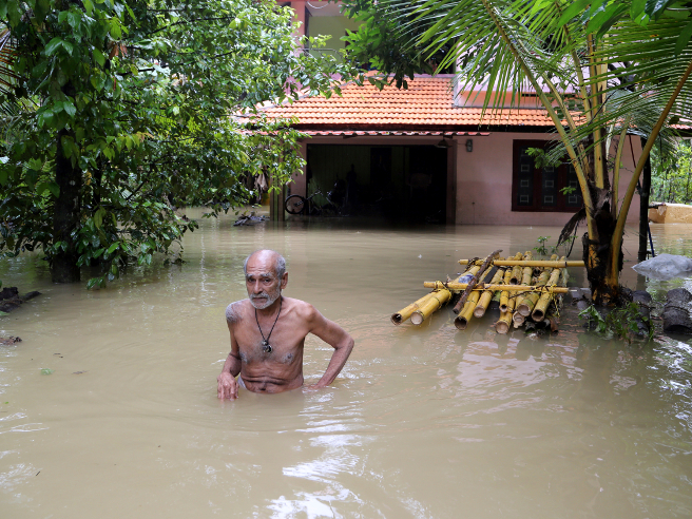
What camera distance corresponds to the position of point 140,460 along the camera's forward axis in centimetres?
297

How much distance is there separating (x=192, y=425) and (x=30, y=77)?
3878mm

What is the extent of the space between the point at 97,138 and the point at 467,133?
35.3 ft

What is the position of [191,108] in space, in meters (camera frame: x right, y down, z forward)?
(-1.80, -1.76, 7.62)

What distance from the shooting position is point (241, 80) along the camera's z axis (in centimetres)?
783

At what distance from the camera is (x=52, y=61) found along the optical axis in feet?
16.5

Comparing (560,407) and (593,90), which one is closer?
(560,407)

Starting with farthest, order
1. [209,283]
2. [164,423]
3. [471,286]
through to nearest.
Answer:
[209,283] → [471,286] → [164,423]

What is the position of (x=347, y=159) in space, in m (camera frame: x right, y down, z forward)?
(0.06, -3.58, 23.55)

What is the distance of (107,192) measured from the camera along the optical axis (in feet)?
24.1

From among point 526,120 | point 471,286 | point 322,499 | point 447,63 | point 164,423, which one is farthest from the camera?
point 526,120

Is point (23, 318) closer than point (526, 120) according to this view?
Yes

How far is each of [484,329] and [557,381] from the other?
1525 mm

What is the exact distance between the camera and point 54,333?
5266 mm

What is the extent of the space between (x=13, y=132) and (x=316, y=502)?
517 centimetres

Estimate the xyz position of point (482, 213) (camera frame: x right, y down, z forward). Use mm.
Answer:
(3526, -1184, 16918)

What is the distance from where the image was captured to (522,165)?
16.8 m

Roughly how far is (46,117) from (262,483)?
3.55 meters

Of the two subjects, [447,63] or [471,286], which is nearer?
[447,63]

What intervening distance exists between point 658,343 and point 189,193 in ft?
19.3

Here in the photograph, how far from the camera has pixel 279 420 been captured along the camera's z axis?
344 centimetres

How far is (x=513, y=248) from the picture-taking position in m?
11.5

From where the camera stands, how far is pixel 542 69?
5490 mm
